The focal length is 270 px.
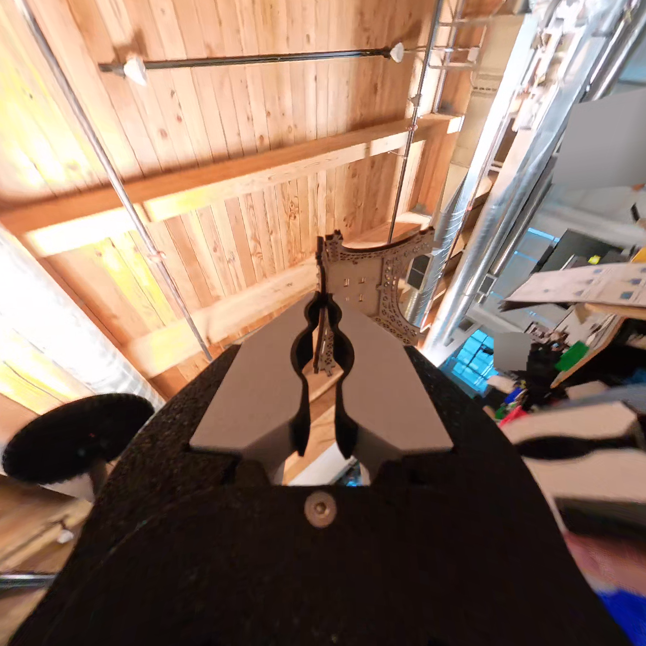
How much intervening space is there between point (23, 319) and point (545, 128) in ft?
21.852

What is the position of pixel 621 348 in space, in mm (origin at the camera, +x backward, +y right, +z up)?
(-2561, 2825, -243)

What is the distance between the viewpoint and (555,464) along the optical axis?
0.387 feet

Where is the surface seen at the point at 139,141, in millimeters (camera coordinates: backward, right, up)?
(-1763, -1191, 1178)

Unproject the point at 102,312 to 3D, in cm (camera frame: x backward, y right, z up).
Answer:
(-219.8, -178.9, 8.3)

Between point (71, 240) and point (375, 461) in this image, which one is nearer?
point (375, 461)

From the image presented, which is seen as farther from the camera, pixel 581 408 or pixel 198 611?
pixel 581 408

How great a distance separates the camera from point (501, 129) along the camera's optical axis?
3.893m

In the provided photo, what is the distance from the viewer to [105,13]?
4.576 ft

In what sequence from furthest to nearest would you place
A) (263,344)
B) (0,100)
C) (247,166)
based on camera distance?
(247,166)
(0,100)
(263,344)

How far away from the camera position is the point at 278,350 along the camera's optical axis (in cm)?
9.4

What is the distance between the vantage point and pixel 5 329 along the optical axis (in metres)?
1.429

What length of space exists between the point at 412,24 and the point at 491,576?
381.0 cm

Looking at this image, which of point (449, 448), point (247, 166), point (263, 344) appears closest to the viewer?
point (449, 448)

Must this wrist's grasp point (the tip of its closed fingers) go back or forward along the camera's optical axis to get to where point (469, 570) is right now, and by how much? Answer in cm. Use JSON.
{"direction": "back", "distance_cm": 11.0}

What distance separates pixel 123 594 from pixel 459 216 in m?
4.154

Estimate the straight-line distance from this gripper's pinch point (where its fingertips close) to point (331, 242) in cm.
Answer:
3.0

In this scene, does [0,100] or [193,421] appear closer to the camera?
[193,421]

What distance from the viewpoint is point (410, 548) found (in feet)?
0.148

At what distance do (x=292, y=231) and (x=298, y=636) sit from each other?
3.146 meters

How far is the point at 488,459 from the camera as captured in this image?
0.062m

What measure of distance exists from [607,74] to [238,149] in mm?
6414

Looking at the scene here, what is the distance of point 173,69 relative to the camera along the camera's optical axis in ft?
5.475

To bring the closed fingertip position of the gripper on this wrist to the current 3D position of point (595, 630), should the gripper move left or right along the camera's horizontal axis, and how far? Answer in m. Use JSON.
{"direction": "right", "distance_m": 0.040}

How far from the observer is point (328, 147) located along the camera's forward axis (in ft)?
7.819

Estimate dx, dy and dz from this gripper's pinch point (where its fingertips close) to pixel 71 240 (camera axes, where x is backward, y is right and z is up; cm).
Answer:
(-137.3, -141.3, 44.9)

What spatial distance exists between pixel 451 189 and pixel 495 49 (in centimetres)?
118.4
